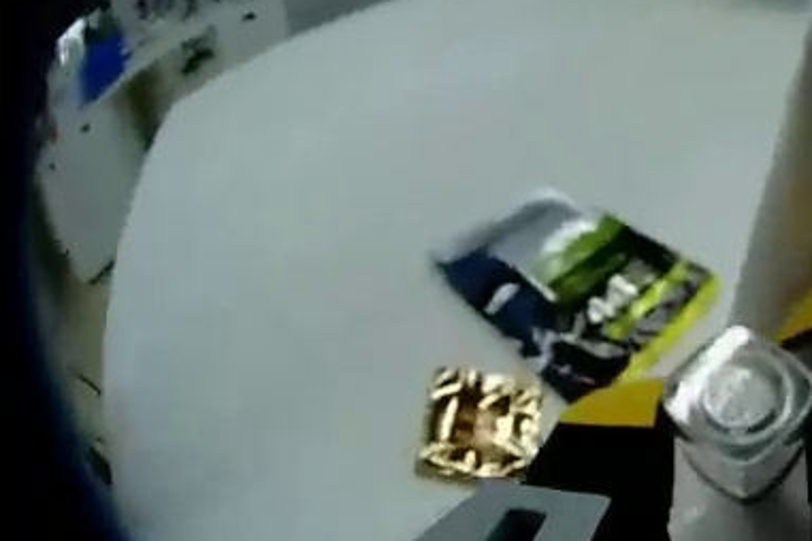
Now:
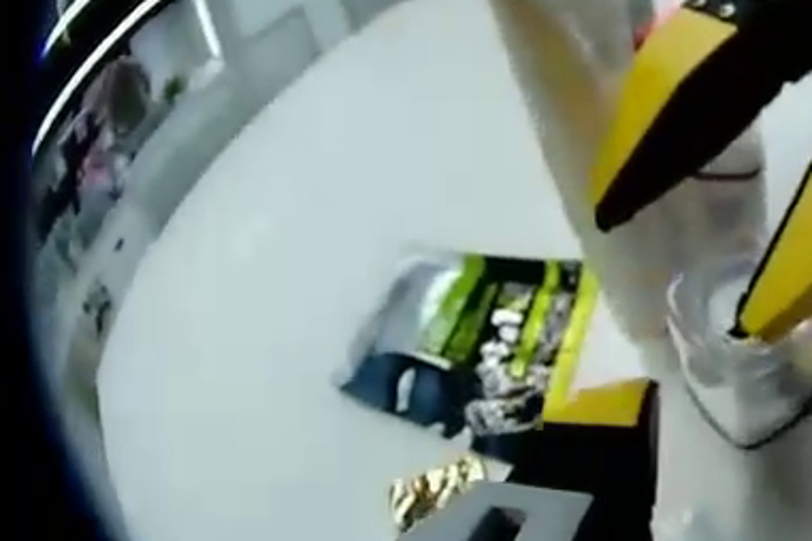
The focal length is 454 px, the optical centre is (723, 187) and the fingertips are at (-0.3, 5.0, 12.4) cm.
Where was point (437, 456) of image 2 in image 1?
[505, 364]
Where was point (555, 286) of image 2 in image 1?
[677, 281]
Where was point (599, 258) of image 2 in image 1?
[727, 279]
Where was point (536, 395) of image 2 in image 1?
[619, 360]
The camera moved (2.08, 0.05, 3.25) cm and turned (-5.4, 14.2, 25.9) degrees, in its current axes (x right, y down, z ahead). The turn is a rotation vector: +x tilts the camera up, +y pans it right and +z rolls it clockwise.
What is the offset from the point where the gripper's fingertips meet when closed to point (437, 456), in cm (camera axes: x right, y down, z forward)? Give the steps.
In image 1: (505, 364)
Lens distortion: too large to triangulate
Depth ≈ 15.3 cm
Right of the camera ≈ -13.4 cm
Down from the camera ≈ 12.7 cm
Offset = (right, down, depth) - fingertips = (-13.4, 12.7, 15.3) - (-0.3, 5.0, 12.4) = (-13.1, 7.7, 2.9) cm
Between the fingers? no
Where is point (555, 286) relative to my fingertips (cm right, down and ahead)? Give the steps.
In image 1: (677, 281)
Lens distortion: too large to triangulate
Depth ≈ 22.8 cm
Right of the camera ≈ -9.1 cm
Down from the camera ≈ 5.3 cm
Offset = (right, down, depth) - fingertips = (-9.1, 5.3, 22.8) - (-0.3, 5.0, 12.4) = (-8.8, 0.3, 10.4) cm
Between the fingers? no
